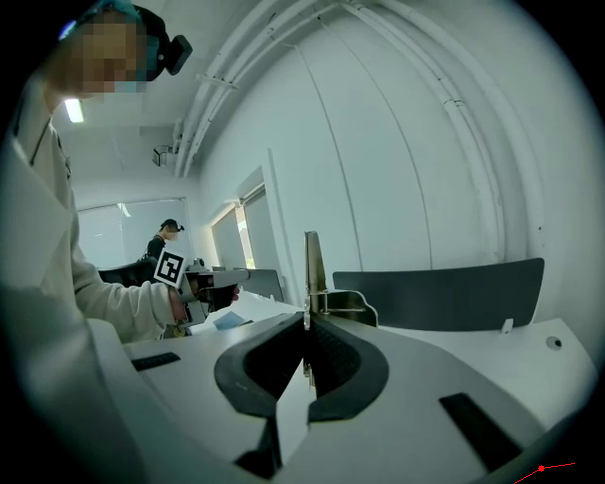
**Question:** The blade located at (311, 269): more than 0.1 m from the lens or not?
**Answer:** yes

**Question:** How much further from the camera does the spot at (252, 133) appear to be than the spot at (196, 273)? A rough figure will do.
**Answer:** About 0.80 m.

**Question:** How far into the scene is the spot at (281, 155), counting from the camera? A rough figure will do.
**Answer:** 0.87 m or so.

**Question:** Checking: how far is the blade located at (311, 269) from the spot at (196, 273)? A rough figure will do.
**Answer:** 0.25 m

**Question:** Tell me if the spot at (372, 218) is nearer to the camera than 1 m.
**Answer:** yes

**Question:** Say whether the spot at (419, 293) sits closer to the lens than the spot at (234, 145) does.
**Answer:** yes

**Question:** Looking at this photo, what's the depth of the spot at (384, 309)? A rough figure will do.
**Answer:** Maybe 0.49 m.

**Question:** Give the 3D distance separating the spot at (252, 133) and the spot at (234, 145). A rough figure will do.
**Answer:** It comes to 0.38 m.

